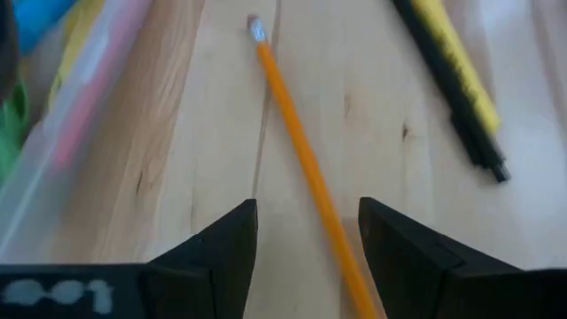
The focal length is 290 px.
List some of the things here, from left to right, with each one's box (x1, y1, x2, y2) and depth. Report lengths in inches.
1. clear plastic container: [0, 0, 151, 263]; 4.1 in
2. orange pencil: [248, 15, 378, 319]; 4.9 in
3. yellow marker: [411, 0, 501, 134]; 7.0 in

